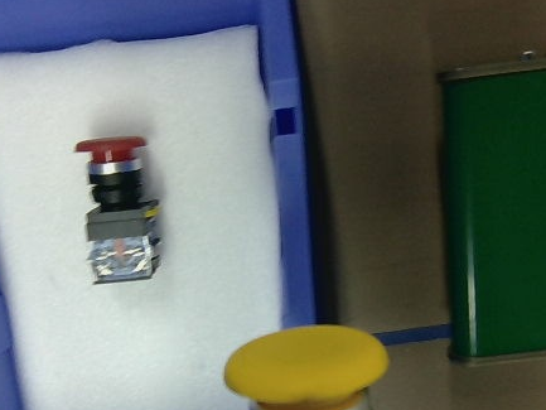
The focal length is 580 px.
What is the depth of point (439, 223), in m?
0.383
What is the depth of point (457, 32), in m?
0.359
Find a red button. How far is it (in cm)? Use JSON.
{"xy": [109, 148], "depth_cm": 30.8}
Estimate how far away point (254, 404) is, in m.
0.140
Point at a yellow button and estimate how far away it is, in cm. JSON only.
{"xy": [305, 365], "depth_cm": 13.8}
